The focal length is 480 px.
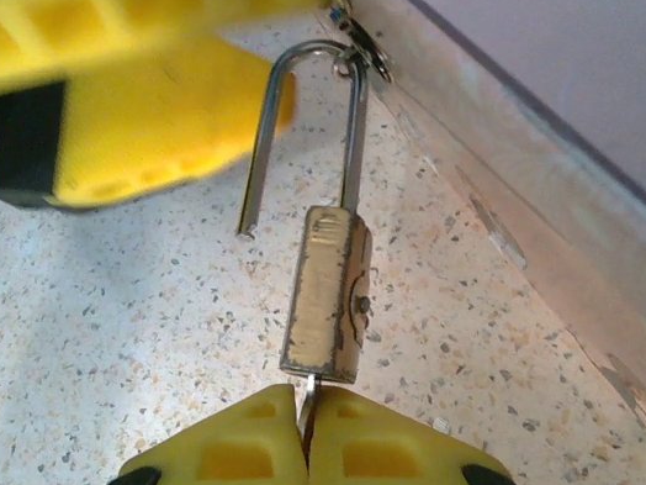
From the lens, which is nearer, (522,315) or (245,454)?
(245,454)

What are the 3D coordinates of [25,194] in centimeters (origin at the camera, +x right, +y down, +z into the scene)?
(-7.0, -1.1, 11.0)

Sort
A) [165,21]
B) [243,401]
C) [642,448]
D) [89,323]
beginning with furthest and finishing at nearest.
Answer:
[89,323], [642,448], [243,401], [165,21]

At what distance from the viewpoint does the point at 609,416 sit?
0.110 metres

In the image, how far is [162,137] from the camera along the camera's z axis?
4.55 inches

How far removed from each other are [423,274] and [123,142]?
9.0cm

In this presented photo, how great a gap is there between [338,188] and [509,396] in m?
0.087

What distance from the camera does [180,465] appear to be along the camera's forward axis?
64mm

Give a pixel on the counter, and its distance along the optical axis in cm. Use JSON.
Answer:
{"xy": [93, 343], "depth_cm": 19.0}

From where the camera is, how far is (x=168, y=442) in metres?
0.070

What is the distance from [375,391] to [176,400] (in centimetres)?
7.0

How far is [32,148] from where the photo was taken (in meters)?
0.111

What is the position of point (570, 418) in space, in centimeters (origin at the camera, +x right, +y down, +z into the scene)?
(5.7, 4.1, 11.3)

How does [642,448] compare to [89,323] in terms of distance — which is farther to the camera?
[89,323]

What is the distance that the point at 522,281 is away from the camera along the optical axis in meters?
0.131

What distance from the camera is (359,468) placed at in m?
0.074

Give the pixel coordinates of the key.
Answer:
[310, 390]

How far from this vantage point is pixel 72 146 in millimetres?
112

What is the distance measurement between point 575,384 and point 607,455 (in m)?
0.016
